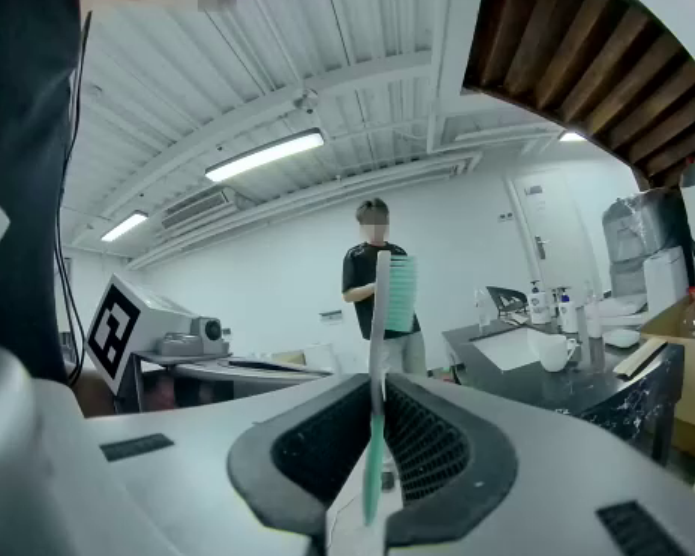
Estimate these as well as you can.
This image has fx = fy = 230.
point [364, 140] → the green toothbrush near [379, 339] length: 108 in.
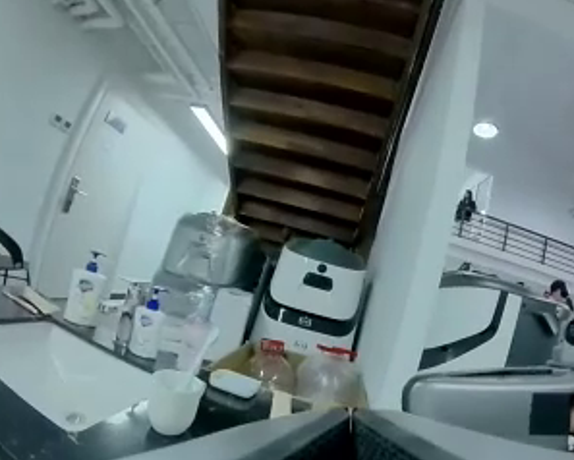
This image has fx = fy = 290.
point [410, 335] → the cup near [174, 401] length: 28 in.
